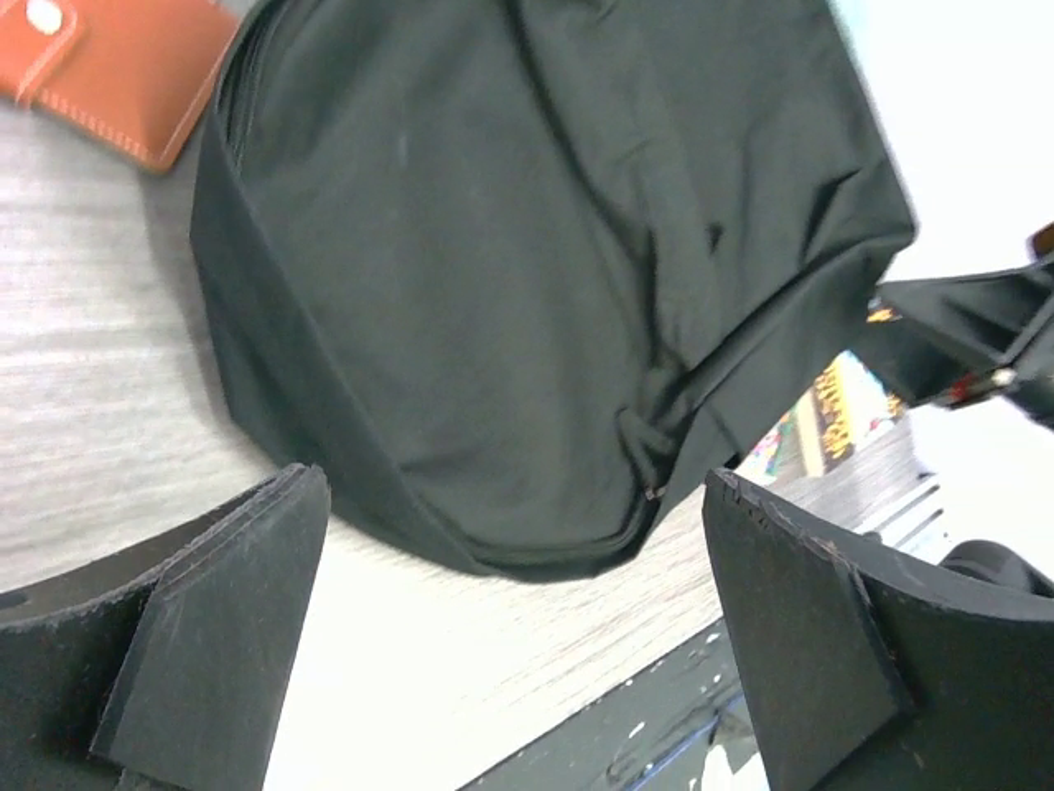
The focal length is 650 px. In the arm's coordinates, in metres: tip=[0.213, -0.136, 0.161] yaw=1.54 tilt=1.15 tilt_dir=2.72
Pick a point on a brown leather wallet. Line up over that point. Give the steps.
Brown leather wallet: pixel (125, 70)
Where the gripper would land: (277, 480)
Gap right in the image ~ -0.067 m
Gap up in the image ~ 0.147 m
Image right, in the arm's axes = (cos(yaw), sin(yaw)) = (cos(1.54), sin(1.54)) = (0.031, 1.000)
Image up, in the arm's axes = (-sin(yaw), cos(yaw)) = (-1.000, 0.031)
Move = gap right * image right + gap up * image up = -0.067 * (0.031, 1.000) + 0.147 * (-1.000, 0.031) = (-0.149, -0.062) m
New position = tip + move = (0.213, -0.136) + (-0.149, -0.062) = (0.064, -0.198) m
Distance to move = sqrt((-0.149)**2 + (-0.062)**2) = 0.161 m
Lined up before the move (within 0.02 m)? 0.161 >= 0.02, so no
